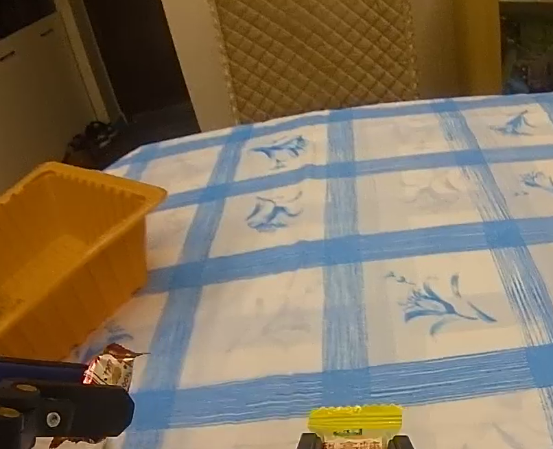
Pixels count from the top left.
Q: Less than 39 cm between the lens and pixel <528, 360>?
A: Yes
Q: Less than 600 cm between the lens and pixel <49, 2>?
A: Yes
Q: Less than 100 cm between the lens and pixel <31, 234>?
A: Yes
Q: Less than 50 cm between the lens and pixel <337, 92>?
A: No
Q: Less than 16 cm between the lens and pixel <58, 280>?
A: No
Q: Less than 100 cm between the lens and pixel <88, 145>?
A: No
